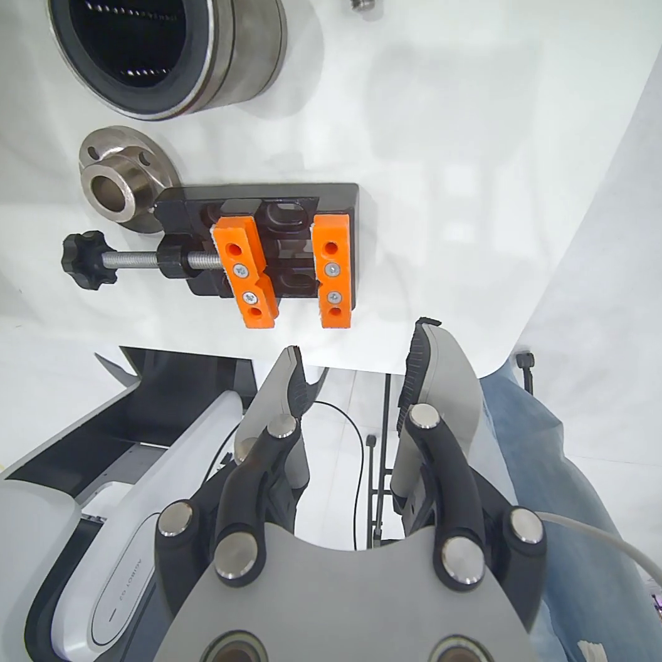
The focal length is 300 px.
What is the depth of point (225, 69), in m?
0.084
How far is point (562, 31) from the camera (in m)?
0.106
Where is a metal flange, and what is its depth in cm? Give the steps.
Position in the image: (117, 182)
Endpoints: (107, 219), (145, 134)
Size in the image = √((145 − 107)² + (219 − 134)²) = 93 px
True size ≈ 4.9 cm
Distance = focal length × true size / size in the image = 300 × 4.9 / 93 = 15.8 cm
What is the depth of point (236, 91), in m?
0.100
